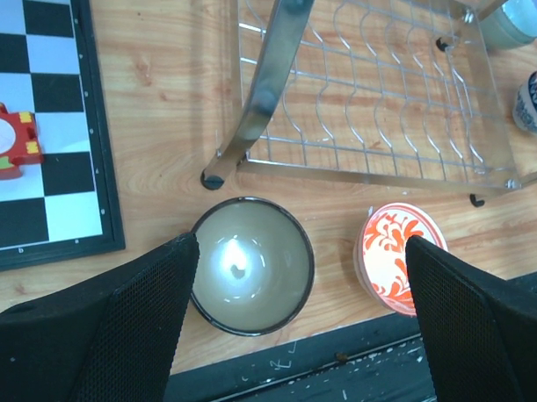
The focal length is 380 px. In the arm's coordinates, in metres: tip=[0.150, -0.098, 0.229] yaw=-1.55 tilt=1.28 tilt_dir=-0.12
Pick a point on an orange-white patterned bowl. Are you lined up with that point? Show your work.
Orange-white patterned bowl: at (397, 222)
Going straight down, the gripper lands at: (189, 296)
Gap right in the picture ≈ 0.209 m
Gap up in the picture ≈ 0.091 m
Picture right, in the arm's axes = (cos(yaw), sin(yaw)) = (cos(-1.55), sin(-1.55)) = (0.021, -1.000)
Picture up, in the arm's axes = (-sin(yaw), cos(yaw)) = (1.000, 0.021)
Move = gap right × picture right + gap up × picture up = 0.209 × (0.021, -1.000) + 0.091 × (1.000, 0.021) = (0.095, -0.207) m
Goal = tip + move = (0.150, -0.098) + (0.095, -0.207) = (0.245, -0.305) m
Distance to move = √(0.095² + (-0.207)²) = 0.228 m
Lined up (within 0.02 m)? 0.228 ≥ 0.02, so no
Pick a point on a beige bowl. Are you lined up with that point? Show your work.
Beige bowl: at (255, 268)
Going straight down, the gripper lands at: (189, 296)
Gap right in the picture ≈ 0.055 m
Gap up in the picture ≈ 0.028 m
Picture right, in the arm's axes = (cos(yaw), sin(yaw)) = (cos(-1.55), sin(-1.55)) = (0.021, -1.000)
Picture up, in the arm's axes = (-sin(yaw), cos(yaw)) = (1.000, 0.021)
Move = gap right × picture right + gap up × picture up = 0.055 × (0.021, -1.000) + 0.028 × (1.000, 0.021) = (0.029, -0.054) m
Goal = tip + move = (0.150, -0.098) + (0.029, -0.054) = (0.179, -0.152) m
Distance to move = √(0.029² + (-0.054)²) = 0.061 m
Lined up (within 0.02 m)? 0.061 ≥ 0.02, so no
